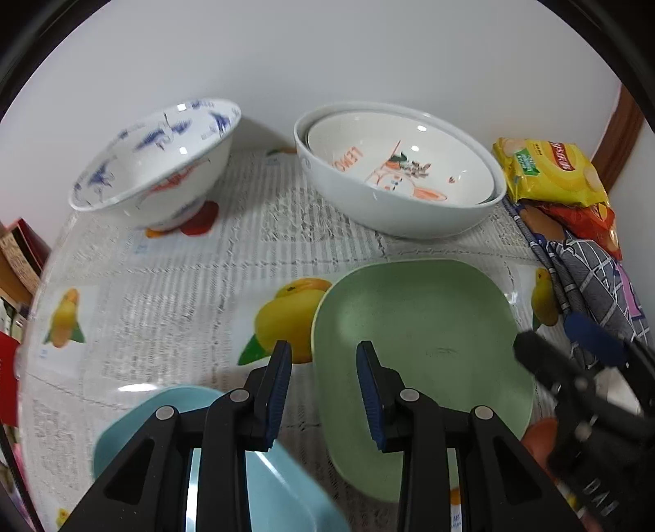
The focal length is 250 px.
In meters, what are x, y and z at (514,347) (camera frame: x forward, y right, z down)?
(0.101, 0.099, 0.033)

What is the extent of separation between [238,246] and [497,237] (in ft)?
0.858

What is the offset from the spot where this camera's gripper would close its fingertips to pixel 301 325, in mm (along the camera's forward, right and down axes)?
(27, -14, -9)

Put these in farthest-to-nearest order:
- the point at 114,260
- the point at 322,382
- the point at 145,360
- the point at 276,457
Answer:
1. the point at 114,260
2. the point at 145,360
3. the point at 322,382
4. the point at 276,457

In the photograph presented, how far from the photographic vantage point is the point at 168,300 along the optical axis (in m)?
0.170

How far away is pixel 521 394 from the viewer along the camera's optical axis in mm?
125

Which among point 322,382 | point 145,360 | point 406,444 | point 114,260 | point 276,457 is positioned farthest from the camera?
point 114,260

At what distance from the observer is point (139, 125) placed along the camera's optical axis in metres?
0.189

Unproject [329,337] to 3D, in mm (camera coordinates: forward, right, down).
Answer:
(141, 3, 30)

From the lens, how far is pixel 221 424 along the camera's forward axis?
62 mm

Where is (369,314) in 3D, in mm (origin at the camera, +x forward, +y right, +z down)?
(160, 30, 19)

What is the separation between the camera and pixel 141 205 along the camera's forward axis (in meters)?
0.138

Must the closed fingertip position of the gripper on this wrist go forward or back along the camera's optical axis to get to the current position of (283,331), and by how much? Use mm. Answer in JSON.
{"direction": "forward", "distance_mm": 24}

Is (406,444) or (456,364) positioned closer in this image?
(406,444)

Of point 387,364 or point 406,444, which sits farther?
point 387,364

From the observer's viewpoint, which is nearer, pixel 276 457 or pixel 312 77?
pixel 276 457

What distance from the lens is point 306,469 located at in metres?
0.119

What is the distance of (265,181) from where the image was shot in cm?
24.7

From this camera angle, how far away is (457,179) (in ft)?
0.738

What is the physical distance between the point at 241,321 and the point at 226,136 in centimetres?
13.6

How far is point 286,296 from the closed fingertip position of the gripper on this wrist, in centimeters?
5.2

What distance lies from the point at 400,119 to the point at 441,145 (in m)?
0.056

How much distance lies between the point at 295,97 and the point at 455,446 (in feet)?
1.084

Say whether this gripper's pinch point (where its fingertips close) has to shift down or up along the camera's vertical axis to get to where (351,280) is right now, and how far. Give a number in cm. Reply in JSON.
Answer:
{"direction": "up", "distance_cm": 3.8}

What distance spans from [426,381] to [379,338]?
0.044 m

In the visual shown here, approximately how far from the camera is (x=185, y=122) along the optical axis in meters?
0.213

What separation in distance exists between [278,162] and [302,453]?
28.2 cm
